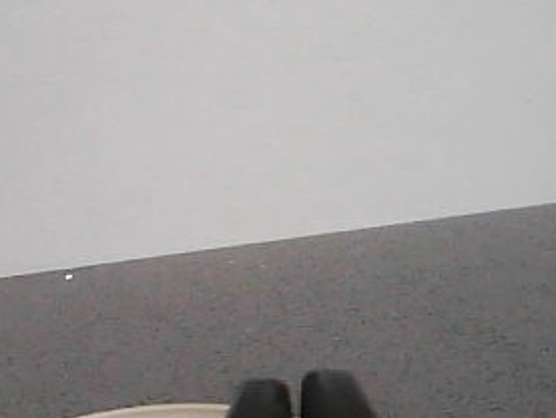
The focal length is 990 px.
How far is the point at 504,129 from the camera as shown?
0.674 m

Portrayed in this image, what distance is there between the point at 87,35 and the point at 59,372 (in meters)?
0.237

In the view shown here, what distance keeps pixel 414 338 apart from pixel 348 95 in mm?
238

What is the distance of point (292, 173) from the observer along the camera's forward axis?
67.1 cm

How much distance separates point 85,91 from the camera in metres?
0.646

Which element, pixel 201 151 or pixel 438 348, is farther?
pixel 201 151

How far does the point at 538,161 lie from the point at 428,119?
0.274 feet

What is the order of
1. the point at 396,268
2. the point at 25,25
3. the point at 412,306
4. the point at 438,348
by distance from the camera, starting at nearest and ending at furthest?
the point at 438,348 → the point at 412,306 → the point at 396,268 → the point at 25,25

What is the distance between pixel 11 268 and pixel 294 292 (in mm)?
225

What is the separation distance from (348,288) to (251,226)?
153 millimetres

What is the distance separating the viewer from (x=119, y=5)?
633mm

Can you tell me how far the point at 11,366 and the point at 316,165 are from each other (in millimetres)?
250

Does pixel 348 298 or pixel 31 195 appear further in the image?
pixel 31 195

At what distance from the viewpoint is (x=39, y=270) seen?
673 mm

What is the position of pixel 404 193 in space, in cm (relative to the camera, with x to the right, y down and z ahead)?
(8.6, -1.0, 68.1)

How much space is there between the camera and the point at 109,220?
669mm

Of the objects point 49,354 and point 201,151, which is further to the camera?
point 201,151

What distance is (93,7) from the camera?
2.073ft

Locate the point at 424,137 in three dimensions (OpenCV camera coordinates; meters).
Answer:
(0.099, -0.048, 0.672)

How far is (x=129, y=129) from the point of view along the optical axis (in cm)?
65.4

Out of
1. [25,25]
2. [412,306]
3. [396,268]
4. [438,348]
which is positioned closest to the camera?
[438,348]

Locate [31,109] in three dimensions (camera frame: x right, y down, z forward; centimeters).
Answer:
(-16.0, -6.4, 64.6)

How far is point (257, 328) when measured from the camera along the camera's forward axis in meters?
0.512
